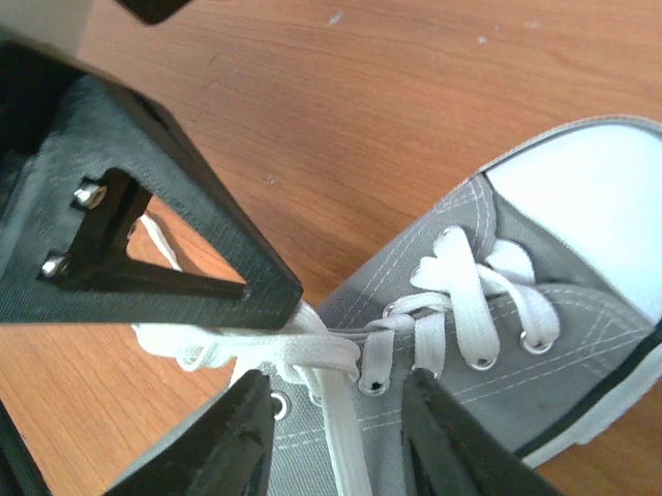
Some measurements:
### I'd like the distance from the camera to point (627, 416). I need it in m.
0.136 meters.

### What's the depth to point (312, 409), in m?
0.123 meters.

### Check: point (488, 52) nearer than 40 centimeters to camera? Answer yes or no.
Yes.

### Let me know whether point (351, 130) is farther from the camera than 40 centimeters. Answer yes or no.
No.

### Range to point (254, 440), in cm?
7.7 centimeters.

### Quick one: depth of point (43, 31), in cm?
9.7 centimeters.

